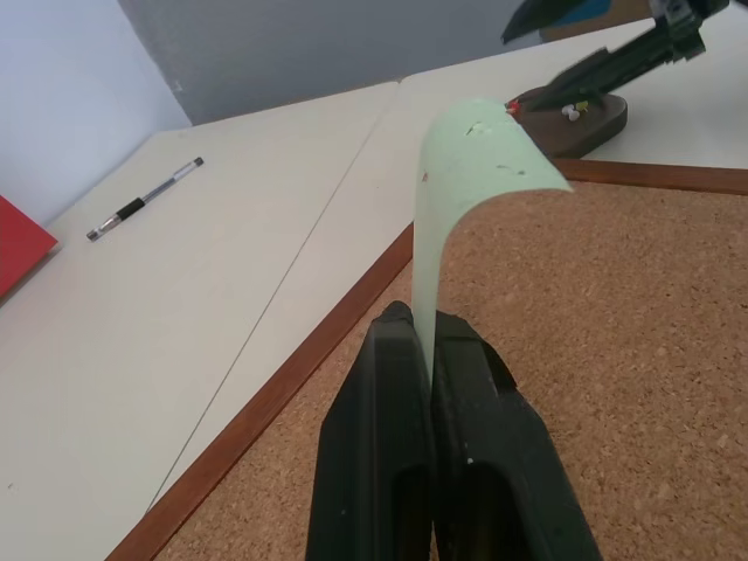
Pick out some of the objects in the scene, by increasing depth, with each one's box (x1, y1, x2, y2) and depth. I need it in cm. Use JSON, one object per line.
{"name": "brown cork board", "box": [157, 185, 748, 561], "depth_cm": 18.5}
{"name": "push pin", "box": [561, 105, 581, 122], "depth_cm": 29.1}
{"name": "dark brown tray", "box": [514, 88, 628, 158], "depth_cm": 29.1}
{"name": "red folder", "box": [0, 196, 57, 297], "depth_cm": 43.9}
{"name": "black pen", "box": [86, 158, 203, 242], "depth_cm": 47.3}

